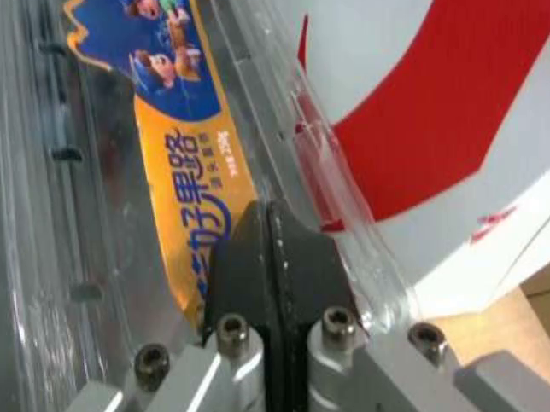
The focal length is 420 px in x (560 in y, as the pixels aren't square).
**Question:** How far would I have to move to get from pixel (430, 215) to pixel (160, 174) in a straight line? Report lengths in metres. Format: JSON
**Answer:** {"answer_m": 0.12}

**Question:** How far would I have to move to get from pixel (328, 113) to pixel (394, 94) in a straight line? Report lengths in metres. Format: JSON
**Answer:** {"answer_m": 0.04}

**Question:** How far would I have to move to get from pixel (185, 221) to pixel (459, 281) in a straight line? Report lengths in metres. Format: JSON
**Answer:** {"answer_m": 0.16}

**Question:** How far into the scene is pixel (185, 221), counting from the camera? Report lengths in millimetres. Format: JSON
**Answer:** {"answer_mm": 144}

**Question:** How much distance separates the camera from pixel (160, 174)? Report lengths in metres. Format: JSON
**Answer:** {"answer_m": 0.15}

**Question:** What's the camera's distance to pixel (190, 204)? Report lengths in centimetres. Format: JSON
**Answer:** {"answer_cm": 15}

